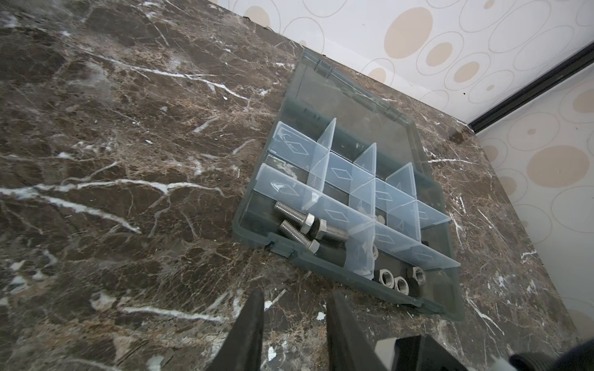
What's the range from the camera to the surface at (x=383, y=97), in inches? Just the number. 20.3
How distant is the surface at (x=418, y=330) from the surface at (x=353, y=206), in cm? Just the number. 17.4
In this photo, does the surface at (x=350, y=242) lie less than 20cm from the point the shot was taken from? No.
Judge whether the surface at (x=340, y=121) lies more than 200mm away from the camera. Yes.
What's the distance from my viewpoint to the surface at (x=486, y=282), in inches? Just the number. 14.8
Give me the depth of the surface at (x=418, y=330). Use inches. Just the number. 10.9
